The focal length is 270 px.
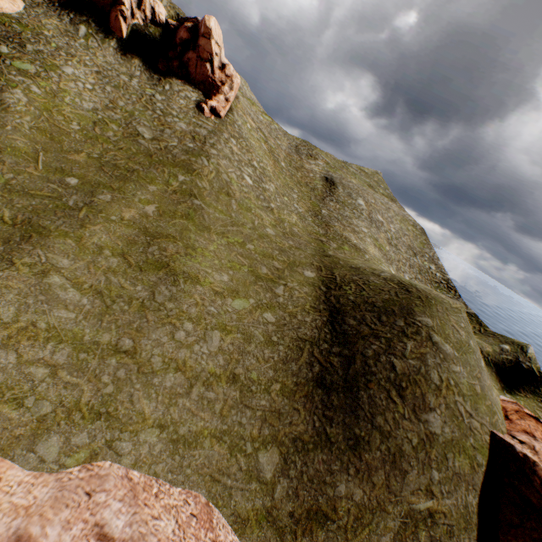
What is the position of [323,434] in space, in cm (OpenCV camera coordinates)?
(313, 969, 1603)

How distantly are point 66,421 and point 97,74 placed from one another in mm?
34626

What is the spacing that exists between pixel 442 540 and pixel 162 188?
101 feet

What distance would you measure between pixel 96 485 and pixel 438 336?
2228 centimetres

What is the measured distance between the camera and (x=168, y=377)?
604 inches

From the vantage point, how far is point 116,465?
12141mm

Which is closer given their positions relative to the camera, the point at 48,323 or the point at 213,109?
the point at 48,323

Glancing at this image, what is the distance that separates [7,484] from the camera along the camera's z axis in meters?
10.1

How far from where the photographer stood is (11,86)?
73.7 ft

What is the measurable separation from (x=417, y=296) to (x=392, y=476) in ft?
42.9

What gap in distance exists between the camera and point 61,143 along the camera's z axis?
889 inches

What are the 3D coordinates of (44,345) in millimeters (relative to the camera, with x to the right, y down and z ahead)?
(-11279, 3689, 13492)

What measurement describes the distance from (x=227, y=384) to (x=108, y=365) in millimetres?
6602

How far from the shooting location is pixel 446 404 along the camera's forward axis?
1814cm

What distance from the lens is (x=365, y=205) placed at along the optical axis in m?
48.1

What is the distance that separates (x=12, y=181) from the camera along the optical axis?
1864 centimetres

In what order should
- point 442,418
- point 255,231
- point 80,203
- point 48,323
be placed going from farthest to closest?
point 255,231
point 80,203
point 442,418
point 48,323

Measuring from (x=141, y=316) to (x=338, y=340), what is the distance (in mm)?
13547

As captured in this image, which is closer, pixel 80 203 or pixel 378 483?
pixel 378 483

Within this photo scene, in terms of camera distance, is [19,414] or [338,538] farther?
[338,538]

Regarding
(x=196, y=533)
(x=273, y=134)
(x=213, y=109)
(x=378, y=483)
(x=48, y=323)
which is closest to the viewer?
(x=196, y=533)

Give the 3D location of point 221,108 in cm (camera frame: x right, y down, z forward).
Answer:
(-660, -2160, 3609)

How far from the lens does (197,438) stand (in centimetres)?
1434
